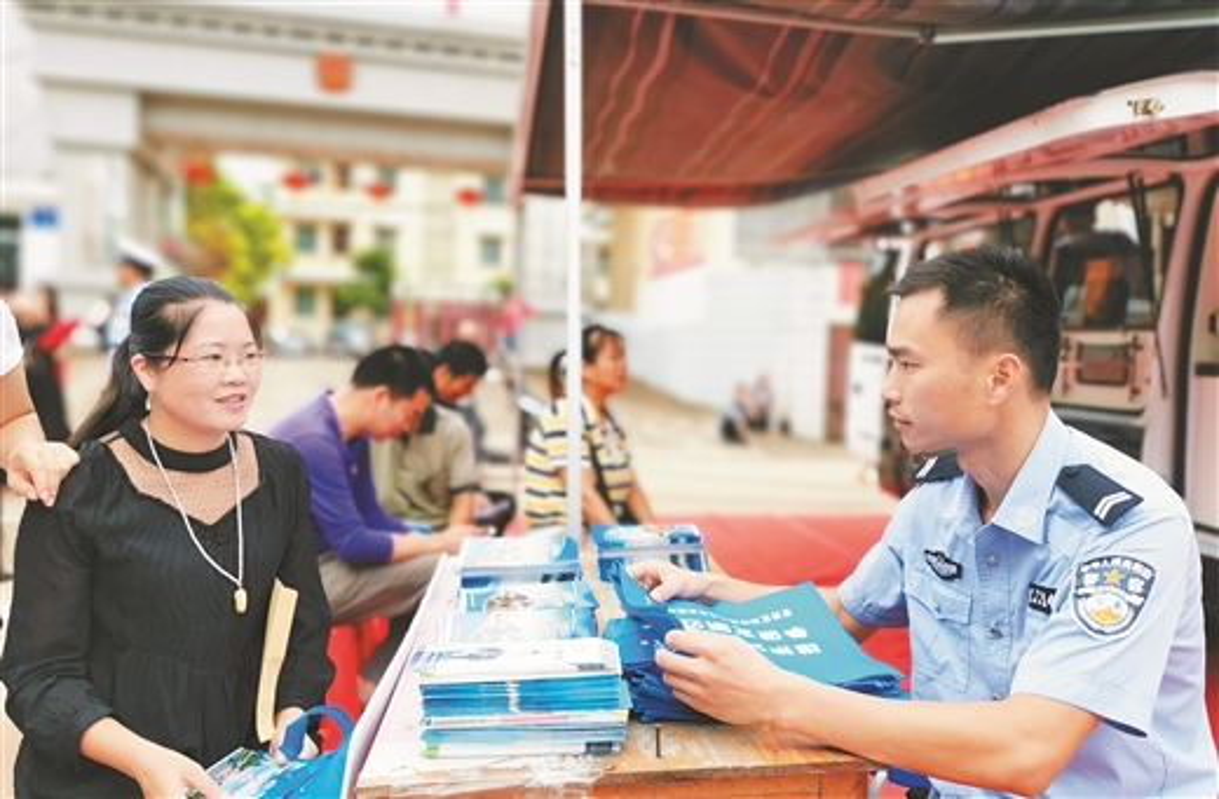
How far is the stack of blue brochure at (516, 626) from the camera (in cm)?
170.5
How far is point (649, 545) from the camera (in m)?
2.355
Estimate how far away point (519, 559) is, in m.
2.141
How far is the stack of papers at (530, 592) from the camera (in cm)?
190.8
